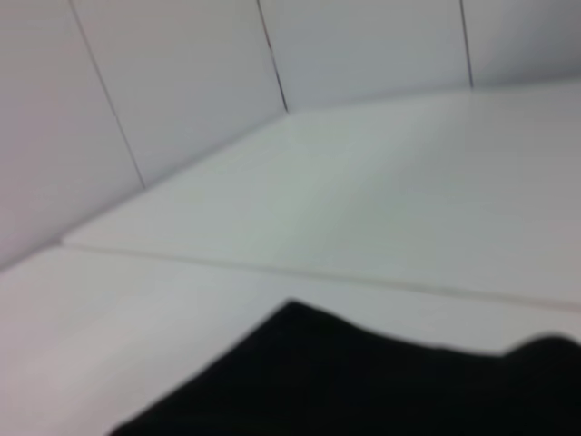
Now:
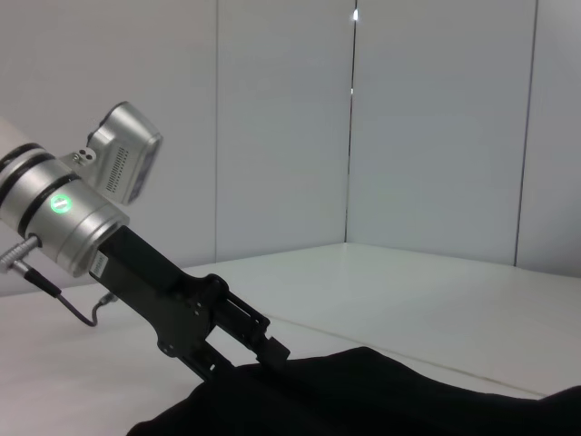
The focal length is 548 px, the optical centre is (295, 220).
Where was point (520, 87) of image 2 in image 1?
out of view
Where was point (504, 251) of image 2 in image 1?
[457, 70]
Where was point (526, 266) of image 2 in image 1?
[484, 82]
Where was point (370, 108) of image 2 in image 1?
out of view
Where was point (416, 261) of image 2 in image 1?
[363, 114]
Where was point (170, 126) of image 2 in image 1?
[19, 54]
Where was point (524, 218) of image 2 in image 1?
[470, 28]
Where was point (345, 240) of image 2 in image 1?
[286, 109]
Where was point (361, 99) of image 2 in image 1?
out of view
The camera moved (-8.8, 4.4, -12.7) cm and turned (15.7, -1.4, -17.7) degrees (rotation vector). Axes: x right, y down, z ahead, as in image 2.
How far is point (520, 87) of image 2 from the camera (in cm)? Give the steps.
Match in image 1: out of view, so can't triangulate
Depth by eye ≈ 103.9 cm
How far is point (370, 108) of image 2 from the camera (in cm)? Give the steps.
Match in image 1: out of view, so can't triangulate
Depth by eye ≈ 124.9 cm
